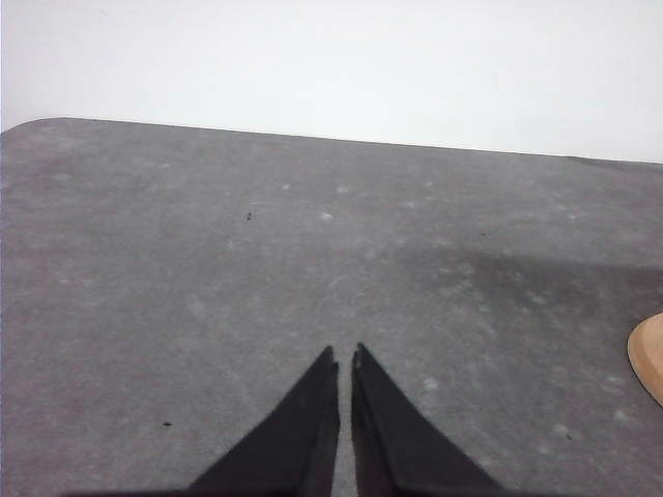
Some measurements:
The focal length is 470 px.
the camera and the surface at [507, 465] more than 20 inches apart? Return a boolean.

false

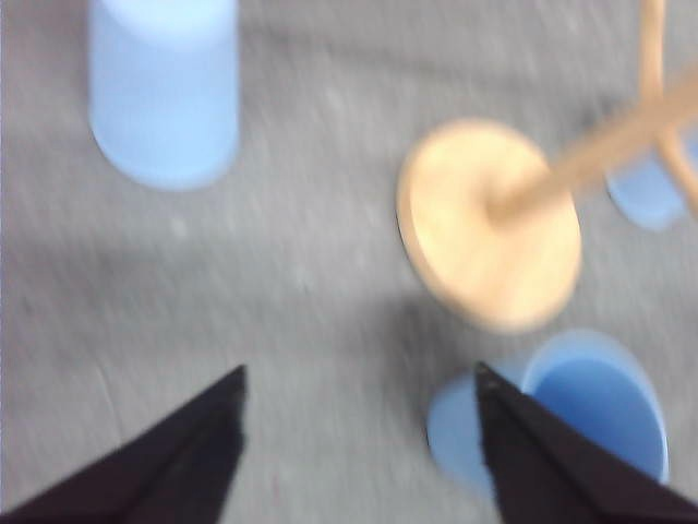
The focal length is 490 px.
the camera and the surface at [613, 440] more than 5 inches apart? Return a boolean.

true

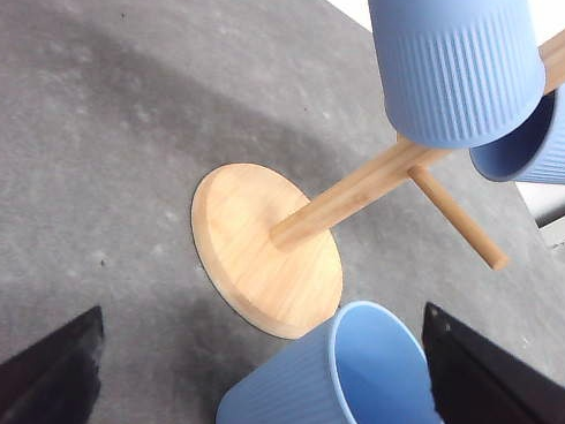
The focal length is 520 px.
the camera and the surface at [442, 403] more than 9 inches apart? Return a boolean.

false

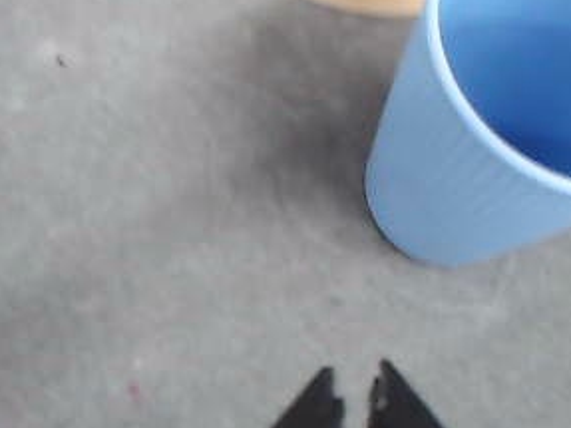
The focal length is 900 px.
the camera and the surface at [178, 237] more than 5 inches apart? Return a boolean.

true

